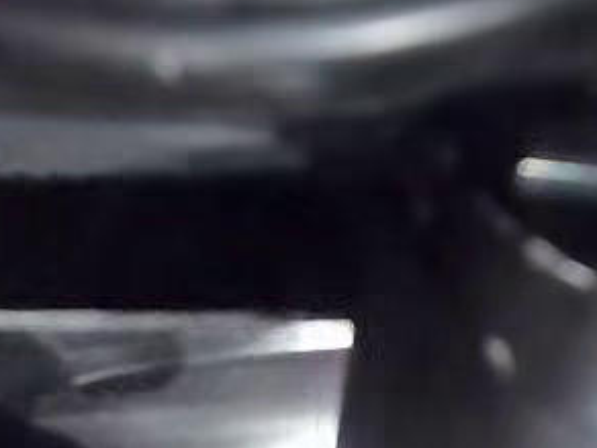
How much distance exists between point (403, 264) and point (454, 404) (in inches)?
0.52

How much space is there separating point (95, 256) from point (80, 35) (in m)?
0.038

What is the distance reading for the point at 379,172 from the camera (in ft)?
0.234

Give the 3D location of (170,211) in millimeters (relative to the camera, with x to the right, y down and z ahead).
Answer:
(-14, -1, 67)

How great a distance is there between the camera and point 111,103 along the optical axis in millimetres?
79

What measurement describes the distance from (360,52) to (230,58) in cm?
1.7

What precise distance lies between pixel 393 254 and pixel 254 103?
0.099 ft

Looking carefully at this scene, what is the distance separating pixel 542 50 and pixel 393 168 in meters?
0.052

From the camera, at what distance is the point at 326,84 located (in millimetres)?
81

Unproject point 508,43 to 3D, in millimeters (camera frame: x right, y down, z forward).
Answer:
(28, -24, 94)

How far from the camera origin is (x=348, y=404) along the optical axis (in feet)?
0.221

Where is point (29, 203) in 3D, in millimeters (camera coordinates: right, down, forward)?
(-28, -2, 62)

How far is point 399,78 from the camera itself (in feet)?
0.273

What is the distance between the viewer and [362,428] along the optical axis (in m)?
0.065

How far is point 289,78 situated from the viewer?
0.082 meters

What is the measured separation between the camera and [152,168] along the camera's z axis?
0.073 m

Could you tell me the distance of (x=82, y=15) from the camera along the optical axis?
85 mm
